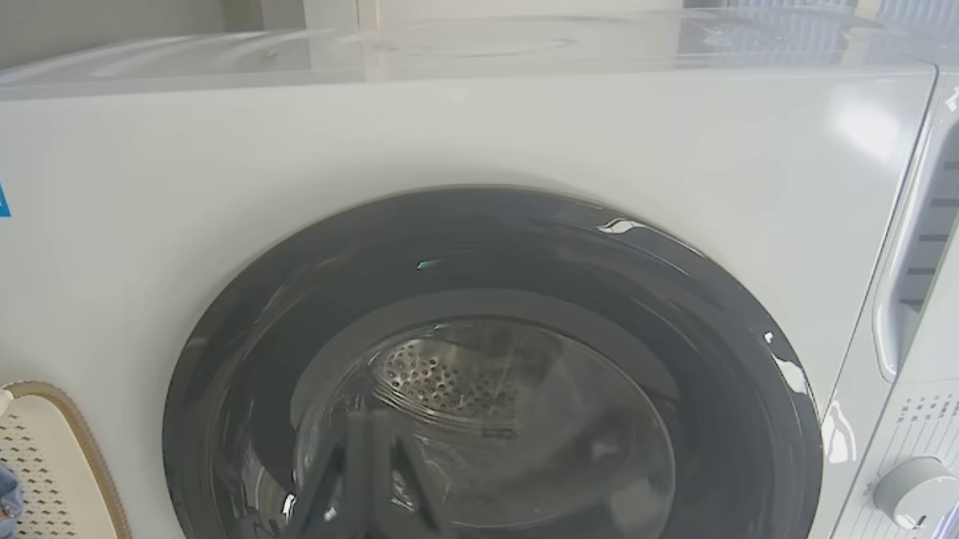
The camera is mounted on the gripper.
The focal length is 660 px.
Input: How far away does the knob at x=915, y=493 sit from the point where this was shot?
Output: about 0.457 m
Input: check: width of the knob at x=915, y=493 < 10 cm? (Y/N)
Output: Y
